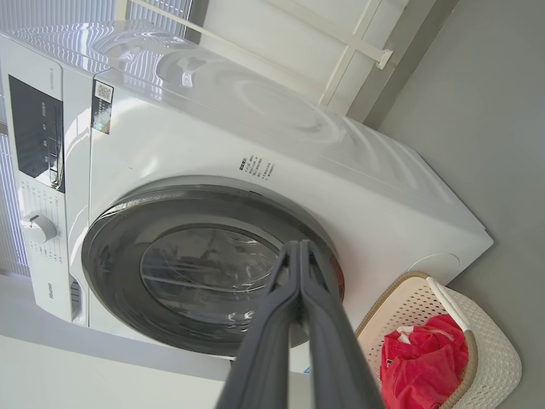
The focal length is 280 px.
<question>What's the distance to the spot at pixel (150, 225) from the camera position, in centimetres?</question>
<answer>44.3</answer>
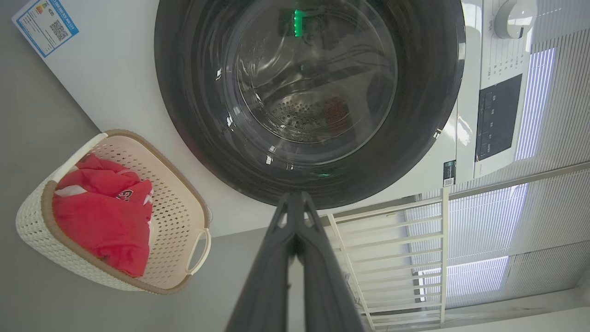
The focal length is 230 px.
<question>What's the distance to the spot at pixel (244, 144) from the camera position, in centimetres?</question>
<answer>44.4</answer>
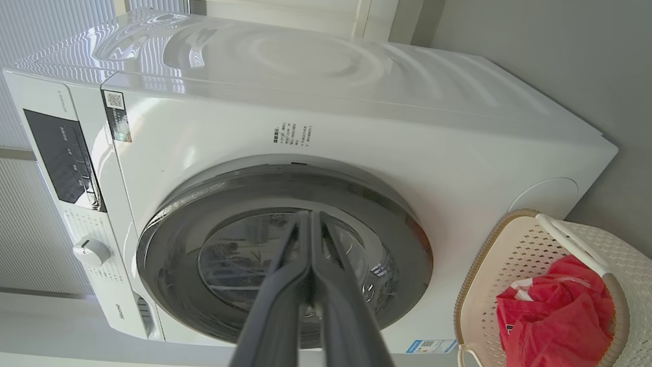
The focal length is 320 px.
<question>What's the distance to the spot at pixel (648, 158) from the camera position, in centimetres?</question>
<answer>43.1</answer>
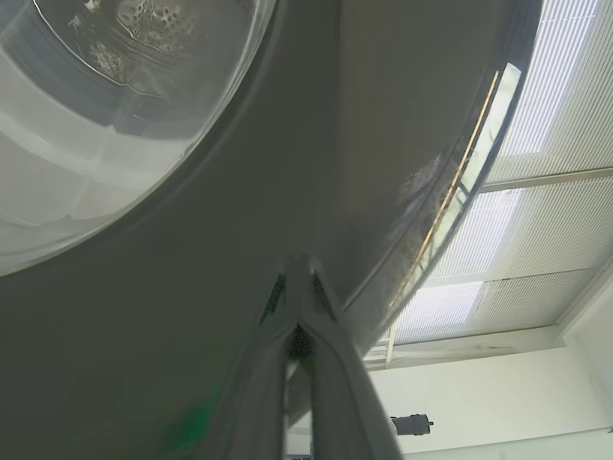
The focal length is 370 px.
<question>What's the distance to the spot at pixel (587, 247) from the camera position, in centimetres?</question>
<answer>213.8</answer>
